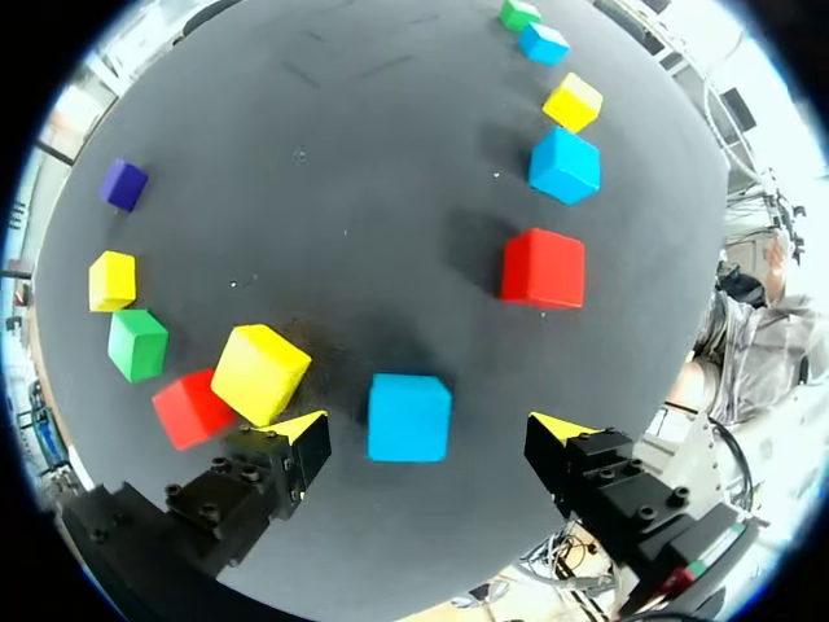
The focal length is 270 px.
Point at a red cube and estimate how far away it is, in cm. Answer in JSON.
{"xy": [542, 259], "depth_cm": 10.3}
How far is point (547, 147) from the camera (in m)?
0.114
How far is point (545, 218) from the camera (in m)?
0.136
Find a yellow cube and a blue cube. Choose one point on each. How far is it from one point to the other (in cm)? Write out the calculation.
Yellow cube: pixel (261, 369), depth: about 8.7 cm
Blue cube: pixel (409, 407), depth: about 9.5 cm
Offset in the image plane: about 5.7 cm
Depth offset = 9.5 - 8.7 = 0.8 cm
Straight-line distance = sqrt(offset in the image plane^2 + depth offset^2) = sqrt(5.7^2 + 0.8^2) = 5.8 cm
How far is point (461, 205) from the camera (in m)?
0.129
